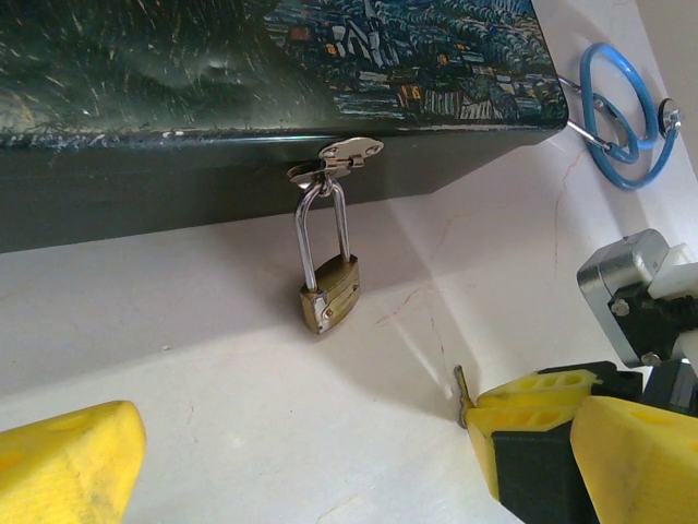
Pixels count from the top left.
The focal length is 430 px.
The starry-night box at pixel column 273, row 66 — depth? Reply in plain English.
Close to 11.5 centimetres.
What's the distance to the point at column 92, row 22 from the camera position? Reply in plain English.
Around 9.2 centimetres.
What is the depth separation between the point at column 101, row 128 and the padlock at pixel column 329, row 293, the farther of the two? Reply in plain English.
Roughly 8.9 centimetres farther from the camera.
